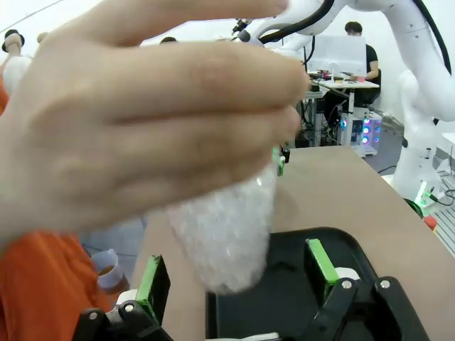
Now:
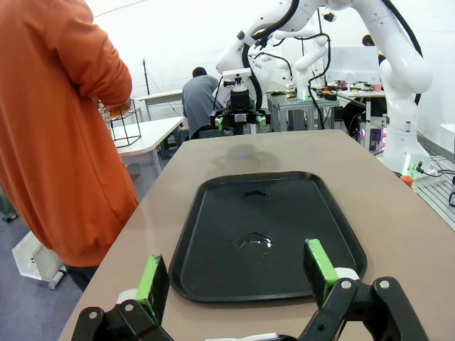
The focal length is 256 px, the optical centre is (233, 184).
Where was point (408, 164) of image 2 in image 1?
[422, 191]
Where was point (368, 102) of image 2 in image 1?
[352, 93]
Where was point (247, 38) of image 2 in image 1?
[254, 40]
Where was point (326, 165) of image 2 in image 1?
[351, 210]
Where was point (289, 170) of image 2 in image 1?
[310, 219]
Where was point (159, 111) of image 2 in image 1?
hidden
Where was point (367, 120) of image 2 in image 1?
[349, 112]
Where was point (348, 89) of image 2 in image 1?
[331, 79]
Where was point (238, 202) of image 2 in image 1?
[263, 284]
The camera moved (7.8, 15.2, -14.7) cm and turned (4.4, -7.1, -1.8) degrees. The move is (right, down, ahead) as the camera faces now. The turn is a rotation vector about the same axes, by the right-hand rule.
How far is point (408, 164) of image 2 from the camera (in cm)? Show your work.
Match in image 1: (422, 191)
Lens distortion: too large to triangulate
Depth ≈ 69.3 cm
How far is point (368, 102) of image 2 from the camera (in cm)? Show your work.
Match in image 1: (352, 93)
Lens distortion: too large to triangulate
Depth ≈ 227.4 cm
